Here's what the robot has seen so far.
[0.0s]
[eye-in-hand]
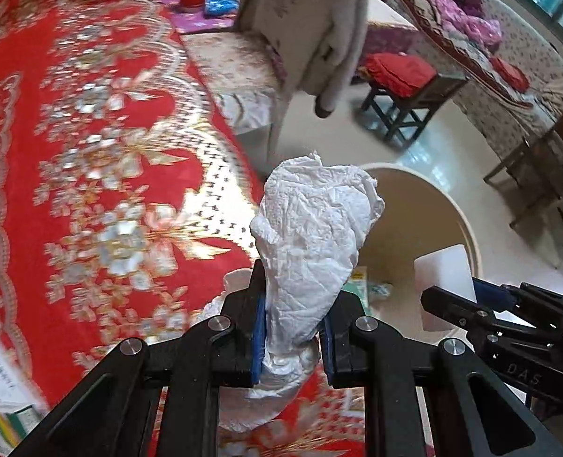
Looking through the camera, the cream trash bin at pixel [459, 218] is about 15 inches away.
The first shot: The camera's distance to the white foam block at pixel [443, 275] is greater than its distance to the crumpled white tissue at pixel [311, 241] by 3 inches.
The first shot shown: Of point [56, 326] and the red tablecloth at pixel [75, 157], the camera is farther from the red tablecloth at pixel [75, 157].
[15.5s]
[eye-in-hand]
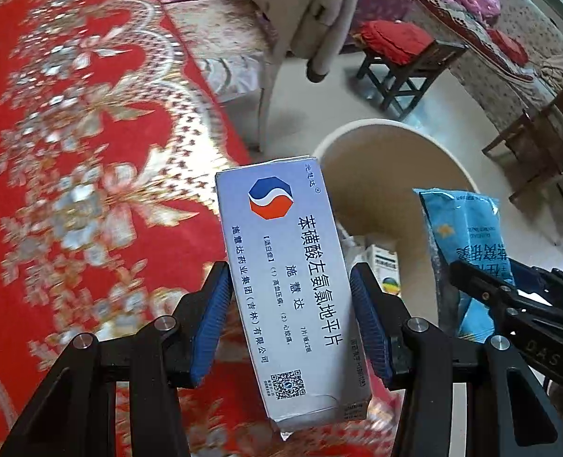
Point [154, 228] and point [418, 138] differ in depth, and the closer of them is point [154, 228].
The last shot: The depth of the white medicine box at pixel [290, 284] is 4 inches.
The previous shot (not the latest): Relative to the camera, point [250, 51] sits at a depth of 31 inches.
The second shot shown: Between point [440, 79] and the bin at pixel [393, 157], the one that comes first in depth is the bin at pixel [393, 157].
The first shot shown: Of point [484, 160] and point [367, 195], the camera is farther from point [484, 160].
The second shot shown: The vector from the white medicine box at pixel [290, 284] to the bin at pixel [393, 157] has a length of 13 inches.
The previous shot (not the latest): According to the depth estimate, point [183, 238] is 9 inches from the camera.
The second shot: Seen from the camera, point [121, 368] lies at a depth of 3 inches.
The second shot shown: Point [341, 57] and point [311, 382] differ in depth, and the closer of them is point [311, 382].
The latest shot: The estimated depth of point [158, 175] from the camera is 8 inches.
